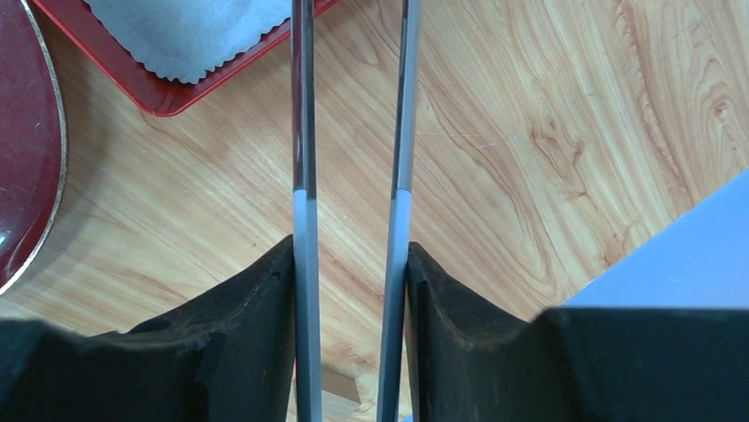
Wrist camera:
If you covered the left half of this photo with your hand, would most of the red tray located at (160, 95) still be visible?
No
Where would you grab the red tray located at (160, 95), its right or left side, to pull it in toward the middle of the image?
Right
